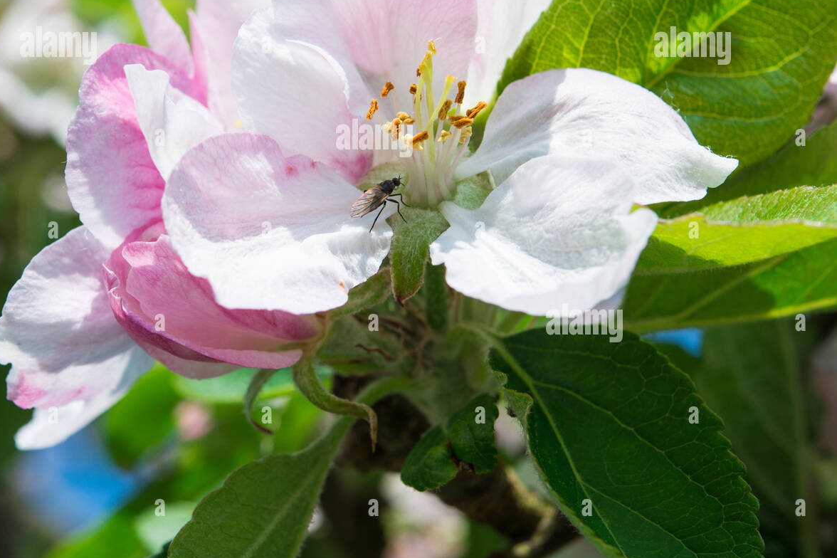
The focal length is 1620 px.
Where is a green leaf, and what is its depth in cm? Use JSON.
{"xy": [633, 453], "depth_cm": 12.7}
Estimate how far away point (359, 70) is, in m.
0.135
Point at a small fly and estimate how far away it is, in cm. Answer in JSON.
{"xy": [379, 199], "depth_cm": 13.1}
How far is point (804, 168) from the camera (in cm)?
13.9
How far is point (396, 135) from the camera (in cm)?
13.4
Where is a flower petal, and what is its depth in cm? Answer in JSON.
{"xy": [597, 132], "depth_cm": 12.3}
